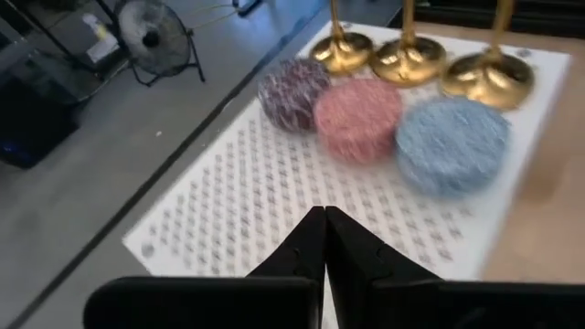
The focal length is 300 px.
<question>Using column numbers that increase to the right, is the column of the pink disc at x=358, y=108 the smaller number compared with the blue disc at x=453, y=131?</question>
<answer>Yes</answer>
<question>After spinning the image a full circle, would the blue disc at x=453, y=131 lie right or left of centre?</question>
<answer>Right</answer>
